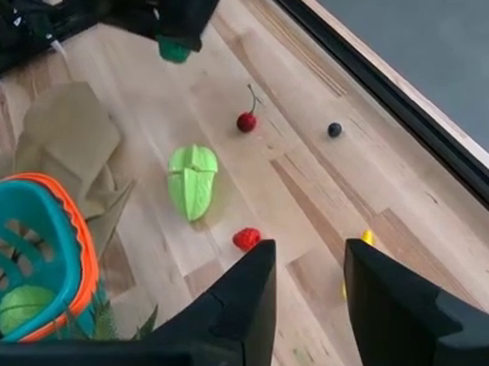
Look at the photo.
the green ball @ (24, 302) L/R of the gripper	Left.
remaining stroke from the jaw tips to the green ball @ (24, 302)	0.21 m.
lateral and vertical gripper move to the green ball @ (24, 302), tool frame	Left by 0.24 m, then down by 0.17 m.
